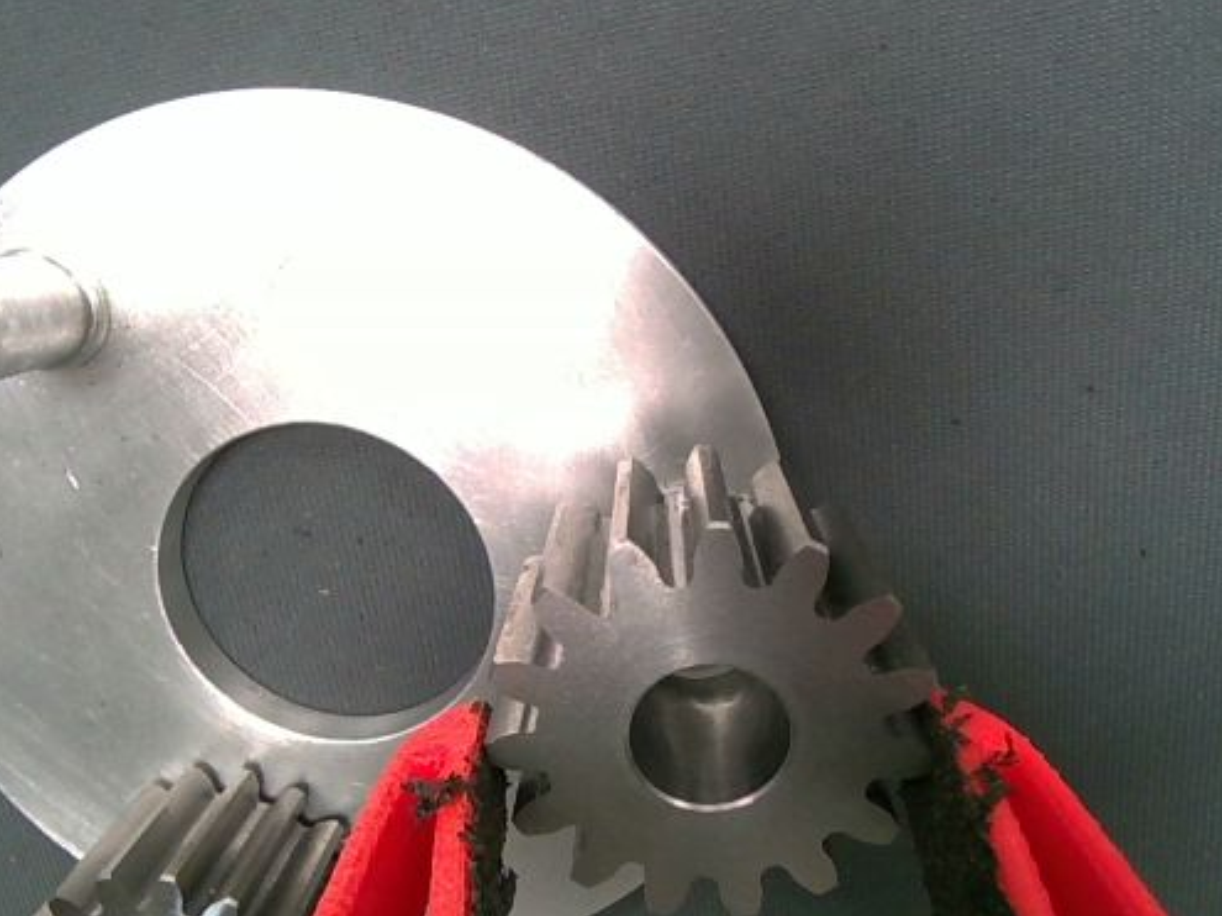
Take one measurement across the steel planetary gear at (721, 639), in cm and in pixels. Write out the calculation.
Real span: about 4.5 cm
Opposite edges: (662, 909), (757, 475)
Span in pixels = sqrt((757 - 662)^2 + (909 - 475)^2) = 444 px
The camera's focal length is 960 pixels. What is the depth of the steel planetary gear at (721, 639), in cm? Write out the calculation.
Distance from the camera = focal length * real span / span in pixels = 960 * 4.5 / 444 = 9.7 cm
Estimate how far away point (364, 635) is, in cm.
14.7
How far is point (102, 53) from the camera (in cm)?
12.3
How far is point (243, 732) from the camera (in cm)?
14.7
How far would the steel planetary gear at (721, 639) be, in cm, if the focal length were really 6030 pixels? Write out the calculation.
Distance from the camera = focal length * real span / span in pixels = 6030 * 4.5 / 444 = 61.1 cm
